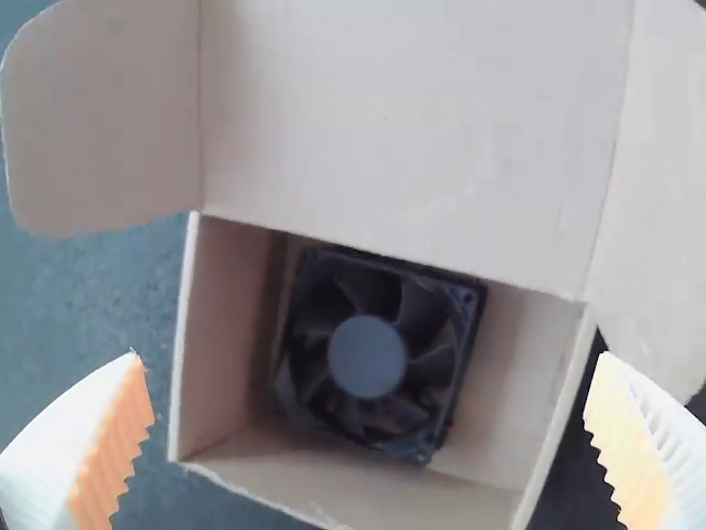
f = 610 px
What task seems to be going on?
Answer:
Packing or unpacking a box
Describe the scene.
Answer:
An open cardboard box with its flaps spread out holds a black cooling fan with a round grey hub. The box sits on a blue-green surface, with a dark area to the right. Two white gripper fingers with ridged, orange-tinted inner edges show at the lower left and right.
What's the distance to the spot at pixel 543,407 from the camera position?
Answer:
Depth: 29.9 cm.
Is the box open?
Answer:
Yes, it's open.
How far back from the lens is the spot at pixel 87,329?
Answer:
Roughly 41.1 cm.
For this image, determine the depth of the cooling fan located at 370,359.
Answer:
29.9 cm from the camera.
